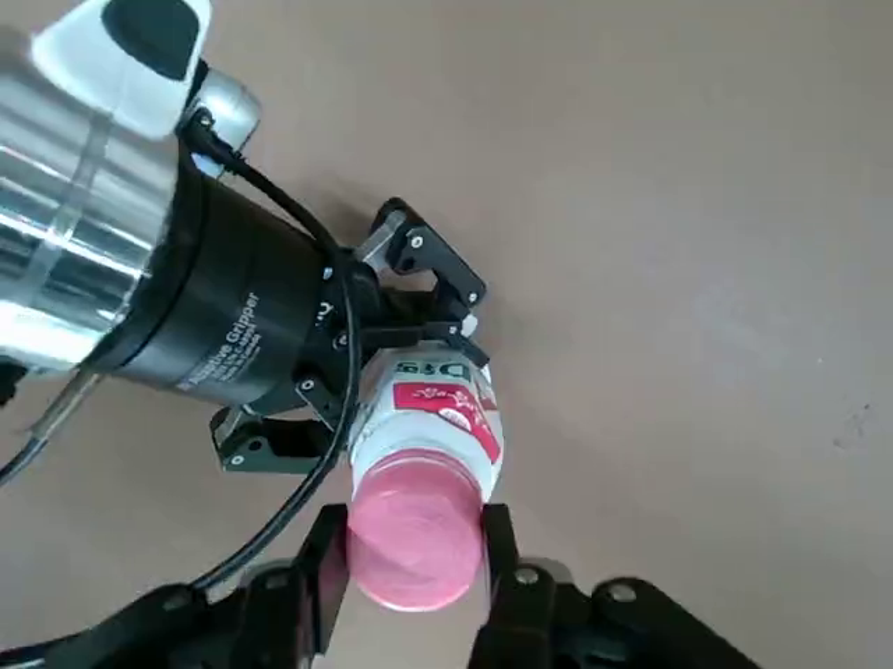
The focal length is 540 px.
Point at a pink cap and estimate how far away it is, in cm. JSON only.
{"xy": [413, 537], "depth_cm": 14.6}
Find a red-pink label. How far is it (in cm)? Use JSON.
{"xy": [454, 403], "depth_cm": 19.2}
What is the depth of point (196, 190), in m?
0.159
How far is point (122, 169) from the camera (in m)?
0.135
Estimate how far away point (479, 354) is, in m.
0.267
